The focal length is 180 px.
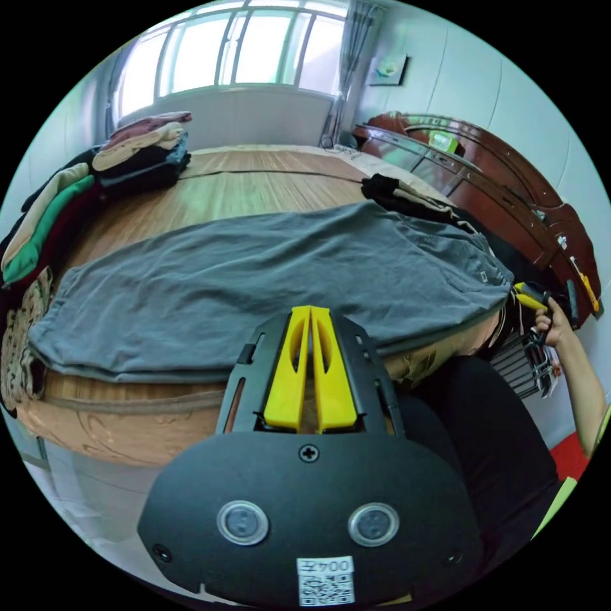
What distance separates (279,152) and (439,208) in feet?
3.150

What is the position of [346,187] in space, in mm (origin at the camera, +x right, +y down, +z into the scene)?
(149, -438, 582)

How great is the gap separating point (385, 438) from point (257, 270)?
227 millimetres

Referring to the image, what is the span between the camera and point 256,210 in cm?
35.9

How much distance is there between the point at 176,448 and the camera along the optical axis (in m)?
0.111

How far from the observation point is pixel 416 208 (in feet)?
1.601

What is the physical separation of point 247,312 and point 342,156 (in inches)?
62.23

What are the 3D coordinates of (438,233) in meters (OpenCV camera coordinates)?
(0.370, -0.206, 0.404)

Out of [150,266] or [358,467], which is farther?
[150,266]

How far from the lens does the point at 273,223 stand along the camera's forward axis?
1.011ft

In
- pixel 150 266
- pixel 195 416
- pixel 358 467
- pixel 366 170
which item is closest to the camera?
pixel 358 467

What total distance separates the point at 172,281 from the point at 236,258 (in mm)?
94

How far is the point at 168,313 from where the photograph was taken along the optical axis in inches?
6.92

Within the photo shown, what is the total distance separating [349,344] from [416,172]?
144.1cm

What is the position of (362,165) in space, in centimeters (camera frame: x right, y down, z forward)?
(39.1, -97.6, 101.5)

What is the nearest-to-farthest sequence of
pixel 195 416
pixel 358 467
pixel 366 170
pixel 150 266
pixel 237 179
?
pixel 358 467
pixel 195 416
pixel 150 266
pixel 237 179
pixel 366 170

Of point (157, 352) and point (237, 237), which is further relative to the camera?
point (237, 237)

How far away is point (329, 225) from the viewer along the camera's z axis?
31.8cm

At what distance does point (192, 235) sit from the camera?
0.259m

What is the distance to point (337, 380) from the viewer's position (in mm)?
74

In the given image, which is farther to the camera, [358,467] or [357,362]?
[357,362]

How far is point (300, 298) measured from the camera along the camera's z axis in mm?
213

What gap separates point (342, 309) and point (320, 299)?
30mm
